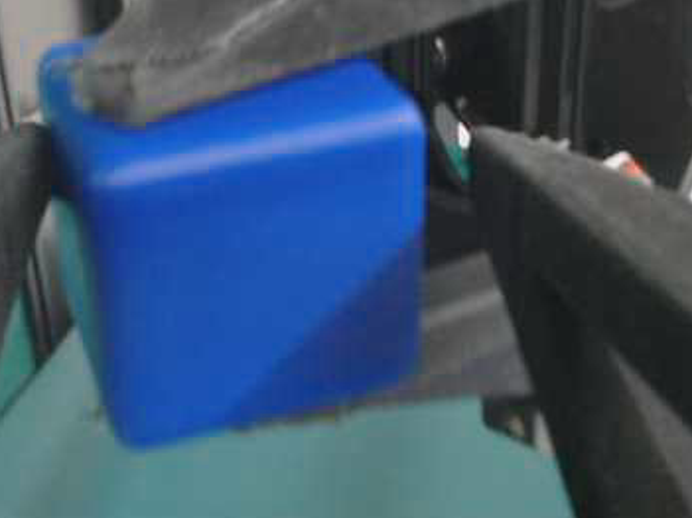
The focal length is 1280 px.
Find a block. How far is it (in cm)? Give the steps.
Position in the image: (247, 268)
Opposite edges: (82, 249), (425, 197)
Span in pixels = sqrt((425 - 82)^2 + (249 - 197)^2) = 347 px
True span ≈ 4.1 cm
Depth = focal length * true span / span in pixels = 1280 * 4.1 / 347 = 15.1 cm
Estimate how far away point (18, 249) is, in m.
0.140
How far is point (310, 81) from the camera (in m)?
0.156
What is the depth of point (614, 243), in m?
0.111
